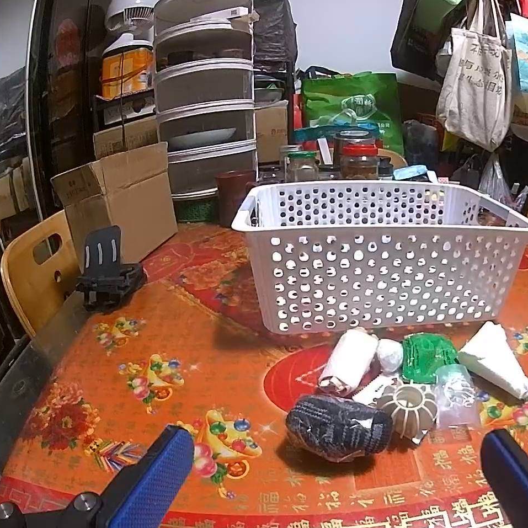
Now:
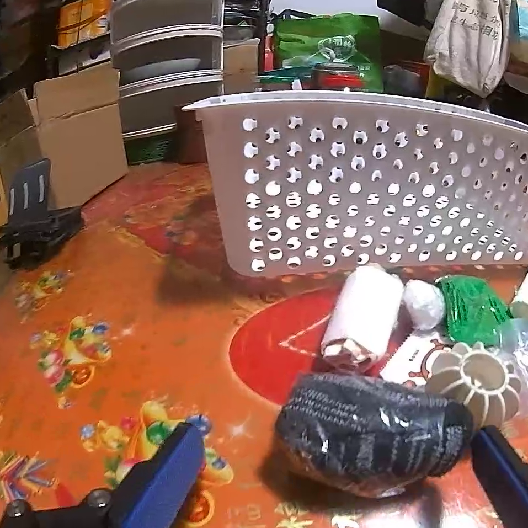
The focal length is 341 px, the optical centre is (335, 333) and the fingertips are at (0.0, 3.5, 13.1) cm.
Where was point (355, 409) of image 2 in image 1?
[326, 411]
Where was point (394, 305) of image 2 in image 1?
[368, 356]
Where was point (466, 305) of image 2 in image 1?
[420, 355]
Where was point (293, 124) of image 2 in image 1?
[302, 241]
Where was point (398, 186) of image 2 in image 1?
[373, 276]
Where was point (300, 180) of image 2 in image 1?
[309, 275]
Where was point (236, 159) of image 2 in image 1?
[267, 262]
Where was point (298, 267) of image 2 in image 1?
[310, 328]
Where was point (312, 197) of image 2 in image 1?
[316, 285]
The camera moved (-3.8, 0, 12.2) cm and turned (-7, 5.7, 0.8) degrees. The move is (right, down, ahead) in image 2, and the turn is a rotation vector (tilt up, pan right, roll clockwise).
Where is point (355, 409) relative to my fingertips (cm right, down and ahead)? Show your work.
Same point in image 1: (326, 411)
Lens distortion: small
Corrected for the turn = (326, 411) rotated by (7, -5.7, -0.8) degrees = (293, 369)
Disparity in x = 293 - 355 = -62 px
Pixels from centre = 293 - 335 = -42 px
Depth = (focal length * move right - pixels from centre * move ahead) / disparity = (341 * (-3.8) - (-42) * 12.2) / (-62) = (-1295.8 - (-512.4)) / (-62) = -783.4 / (-62) = 12.6 cm
Right of the camera = (x - centre x) * depth / focal length = (355 - 335) * 12.6 / 341 = 0.7 cm
Down from the camera = (y - centre y) * depth / focal length = (409 - 333) * 12.6 / 341 = 2.8 cm
Offset = (right, down, depth) - fingertips = (0.7, 2.8, 12.6) - (0.0, 3.5, 13.1) = (0.7, -0.7, -0.5) cm
Would the fingertips close on that exact spot? yes
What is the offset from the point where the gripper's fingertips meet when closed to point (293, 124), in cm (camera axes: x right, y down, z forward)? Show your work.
Same point in image 1: (302, 241)
Lens distortion: too large to triangulate
Estimated depth: about 16.8 cm
Right of the camera: about -2.4 cm
Down from the camera: about -12.0 cm
Offset = (right, down, depth) - fingertips = (-2.4, -12.0, 16.8) - (0.0, 3.5, 13.1) = (-2.4, -15.5, 3.7) cm
Would the fingertips close on that exact spot? no
